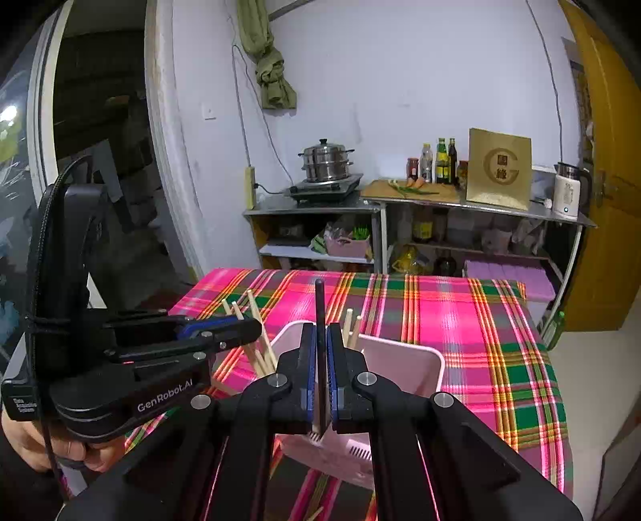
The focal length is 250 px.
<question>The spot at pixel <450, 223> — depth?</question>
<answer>About 1.218 m from the camera.</answer>
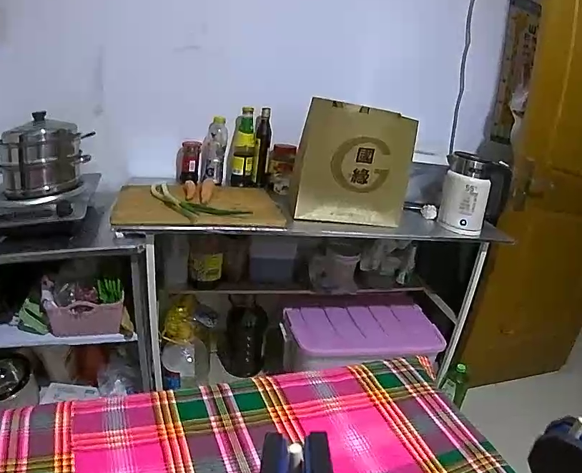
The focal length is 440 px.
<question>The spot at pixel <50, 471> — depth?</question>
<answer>About 0.379 m from the camera.</answer>
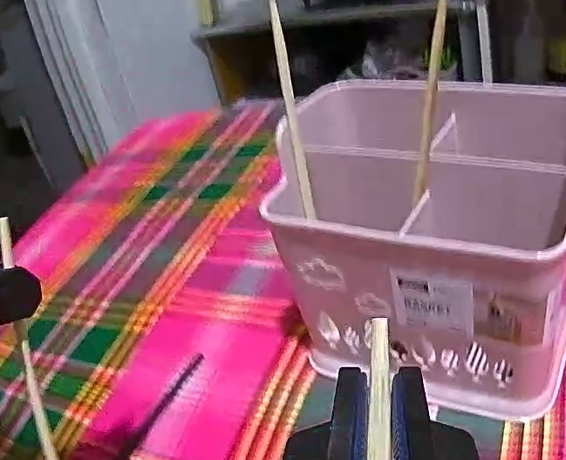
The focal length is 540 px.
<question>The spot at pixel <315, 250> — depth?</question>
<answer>About 0.253 m from the camera.</answer>
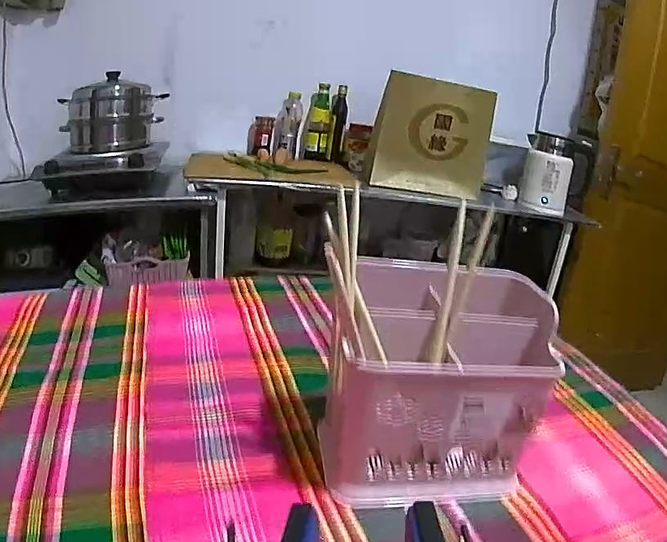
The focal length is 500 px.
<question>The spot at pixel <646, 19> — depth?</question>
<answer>About 1.260 m from the camera.</answer>
